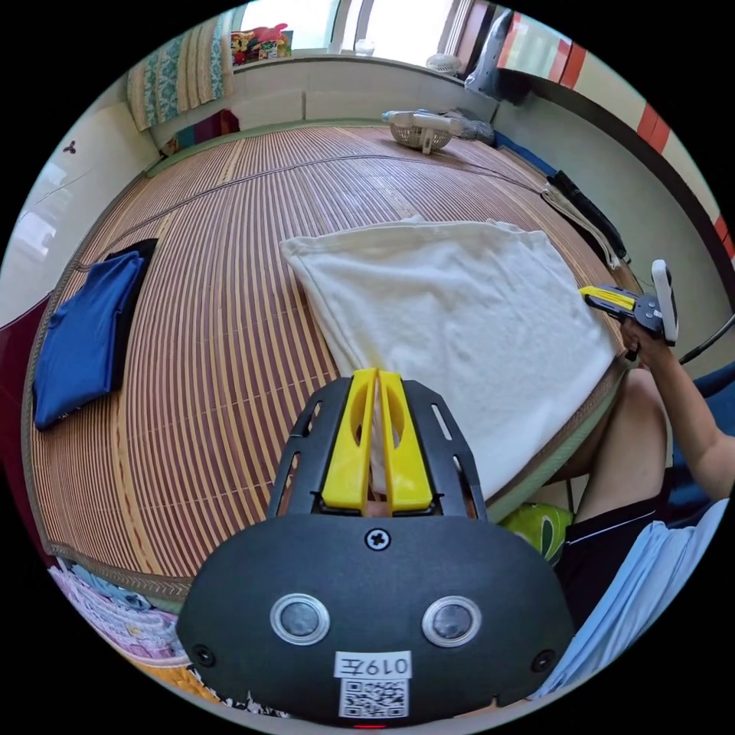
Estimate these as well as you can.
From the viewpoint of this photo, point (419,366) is 8.9 inches away.
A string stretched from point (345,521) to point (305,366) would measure 7.3 inches.
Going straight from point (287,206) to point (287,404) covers 14.1 inches.
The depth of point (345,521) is 2.0 inches.
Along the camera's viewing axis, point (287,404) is 8.0 inches out.
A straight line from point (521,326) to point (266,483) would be 15.3 inches long.
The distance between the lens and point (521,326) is 10.9 inches.
